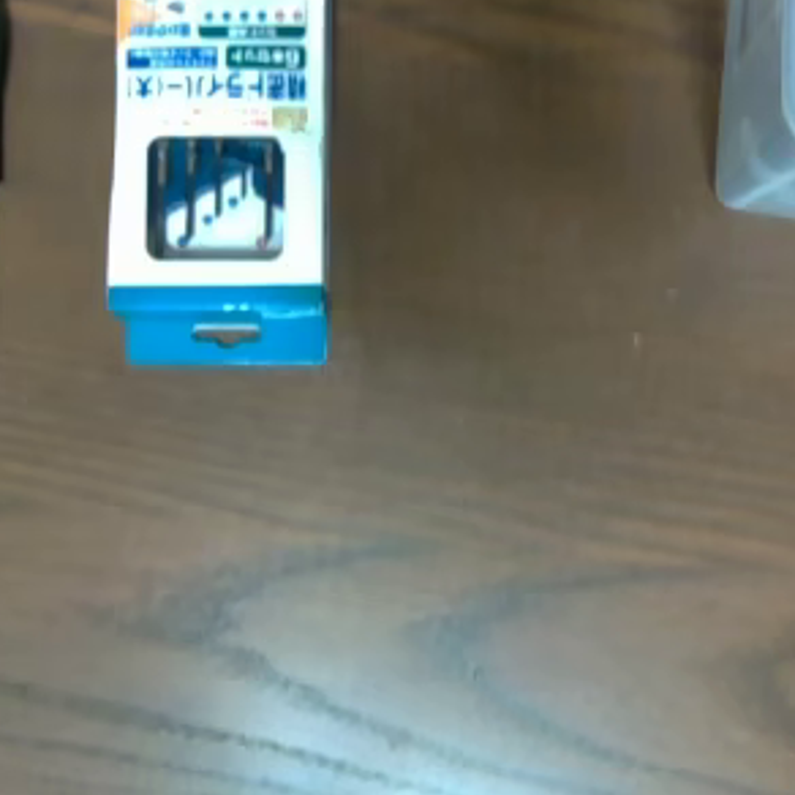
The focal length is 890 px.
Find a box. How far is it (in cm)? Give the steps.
Position in the image: (221, 9)
Edge pixels: (116, 155), (326, 157)
Apparent span = √((326 − 116)² + (157 − 155)²) = 210 px
True span ≈ 7.4 cm
Depth = focal length × true span / apparent span = 890 × 7.4 / 210 = 31.4 cm
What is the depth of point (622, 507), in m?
0.321
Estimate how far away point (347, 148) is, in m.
0.334
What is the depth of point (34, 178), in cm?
33.8
